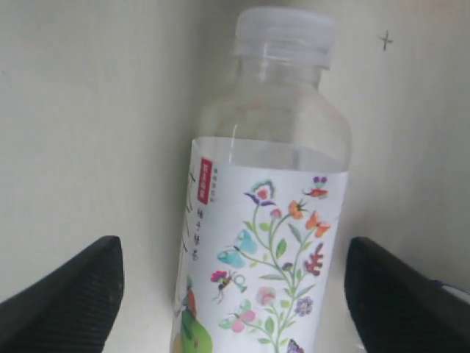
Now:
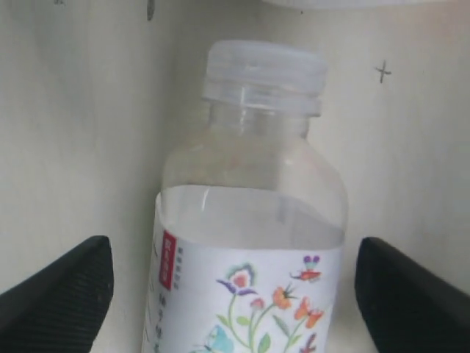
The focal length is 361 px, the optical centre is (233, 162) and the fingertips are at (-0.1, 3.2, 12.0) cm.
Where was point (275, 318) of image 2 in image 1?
[290, 226]
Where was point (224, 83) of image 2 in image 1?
[250, 41]
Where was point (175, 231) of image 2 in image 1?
[211, 157]
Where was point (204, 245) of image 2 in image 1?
[235, 164]
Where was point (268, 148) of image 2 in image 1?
[285, 94]
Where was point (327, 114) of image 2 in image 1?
[336, 73]
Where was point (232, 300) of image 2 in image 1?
[256, 209]
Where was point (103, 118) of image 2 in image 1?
[146, 74]
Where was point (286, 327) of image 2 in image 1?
[299, 235]
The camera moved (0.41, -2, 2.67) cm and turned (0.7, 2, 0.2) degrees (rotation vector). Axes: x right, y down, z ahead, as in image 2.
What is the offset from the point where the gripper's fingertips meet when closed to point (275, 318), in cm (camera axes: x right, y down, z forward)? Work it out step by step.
Same point in image 1: (290, 226)
Lens distortion: small
Corrected for the turn = (290, 226) rotated by (-0.7, -2, -0.2) degrees = (277, 230)
Disparity in y = 230 - 318 = -88 px
Pixels from centre = 230 - 162 = 68 px
Depth = (focal length * move down - pixels from centre * move ahead) / disparity = (361 * (-2) - 68 * 2.67) / (-88) = (-722 - 181.56) / (-88) = -903.56 / (-88) = 10.3 cm
Right of the camera = (x - centre x) * depth / focal length = (275 - 233) * 10.3 / 361 = 1.2 cm
Down from the camera = (y - centre y) * depth / focal length = (318 - 162) * 10.3 / 361 = 4.5 cm
Offset = (right, down, depth) - fingertips = (1.2, 4.5, 10.3) - (-0.1, 3.2, 12.0) = (1.3, 1.3, -1.7) cm
Between the fingers? yes
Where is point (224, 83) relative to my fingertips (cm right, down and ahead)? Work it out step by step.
Same point in image 1: (250, 41)
Lens distortion: small
Corrected for the turn = (250, 41) rotated by (-0.7, -2, -0.2) degrees = (237, 46)
Disparity in y = 46 - 83 = -37 px
Pixels from centre = 46 - 162 = -116 px
Depth = (focal length * move down - pixels from centre * move ahead) / disparity = (361 * (-2) - (-116) * 2.67) / (-37) = (-722 - (-309.72)) / (-37) = -412.28 / (-37) = 11.1 cm
Right of the camera = (x - centre x) * depth / focal length = (224 - 233) * 11.1 / 361 = -0.3 cm
Down from the camera = (y - centre y) * depth / focal length = (83 - 162) * 11.1 / 361 = -2.4 cm
Offset = (right, down, depth) - fingertips = (-0.3, -2.4, 11.1) - (-0.1, 3.2, 12.0) = (-0.2, -5.6, -0.9) cm
Between the fingers? no
